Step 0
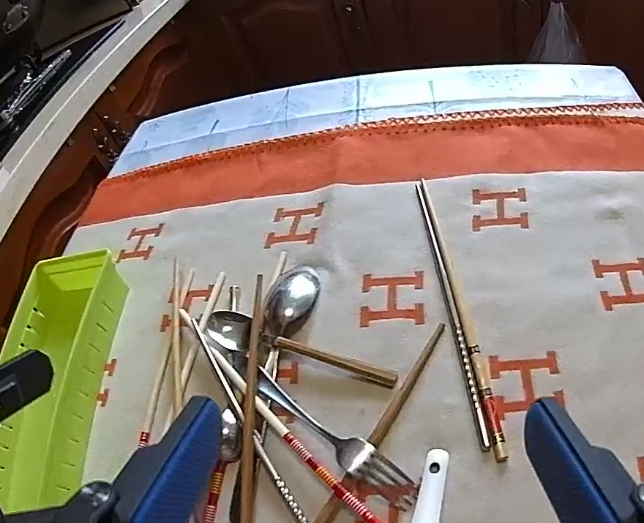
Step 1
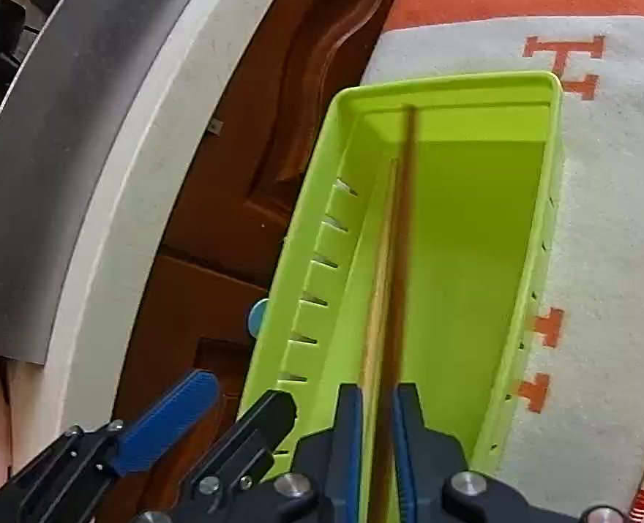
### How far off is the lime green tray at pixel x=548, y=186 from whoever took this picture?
Approximately 5.5 inches.

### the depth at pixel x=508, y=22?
Approximately 8.8 inches.

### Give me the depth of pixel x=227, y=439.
Approximately 5.3 inches.

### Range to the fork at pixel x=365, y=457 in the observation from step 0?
Approximately 9.4 inches.

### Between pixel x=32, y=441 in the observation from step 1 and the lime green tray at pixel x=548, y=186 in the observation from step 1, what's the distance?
Approximately 14.5 inches.

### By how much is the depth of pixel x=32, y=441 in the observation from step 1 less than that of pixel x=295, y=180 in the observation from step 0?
6.0 inches.

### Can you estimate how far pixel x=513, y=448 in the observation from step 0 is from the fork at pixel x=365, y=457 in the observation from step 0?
Approximately 3.5 inches.

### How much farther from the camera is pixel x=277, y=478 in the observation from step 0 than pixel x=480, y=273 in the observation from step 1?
2.4 inches.

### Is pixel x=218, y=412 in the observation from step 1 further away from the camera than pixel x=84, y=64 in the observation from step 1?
Yes.

